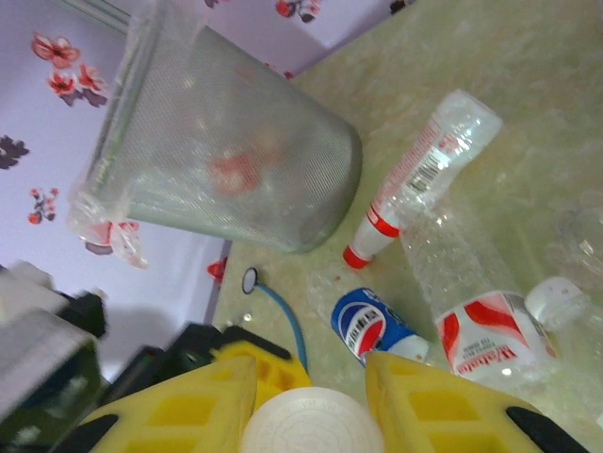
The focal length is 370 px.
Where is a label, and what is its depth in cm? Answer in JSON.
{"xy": [365, 323], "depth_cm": 32.3}
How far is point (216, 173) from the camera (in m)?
0.37
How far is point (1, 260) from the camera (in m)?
0.60
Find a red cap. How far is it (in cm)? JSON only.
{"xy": [354, 261], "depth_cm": 40.7}
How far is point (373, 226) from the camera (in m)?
0.37
